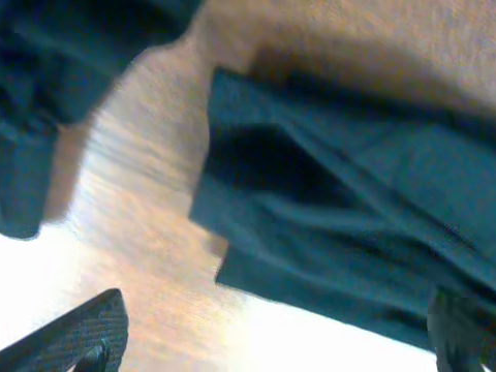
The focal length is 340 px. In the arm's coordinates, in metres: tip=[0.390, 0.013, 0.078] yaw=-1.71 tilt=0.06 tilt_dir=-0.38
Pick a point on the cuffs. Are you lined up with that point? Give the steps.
Cuffs: at (257, 207)
Spot straight below the gripper: (276, 200)
Gap right in the image ≈ -0.008 m
Gap up in the image ≈ -0.004 m
Image right, in the arm's axes = (cos(yaw), sin(yaw)) = (cos(-1.71), sin(-1.71)) = (-0.139, -0.990)
Image up, in the arm's axes = (-sin(yaw), cos(yaw)) = (0.990, -0.139)
Move = gap right × image right + gap up × image up = -0.008 × (-0.139, -0.990) + (-0.004) × (0.990, -0.139) = (-0.003, 0.008) m
New position = tip + move = (0.390, 0.013) + (-0.003, 0.008) = (0.387, 0.021) m
Distance to move = √((-0.003)² + 0.008²) = 0.009 m
Lined up (within 0.02 m)? 0.009 < 0.02, so yes
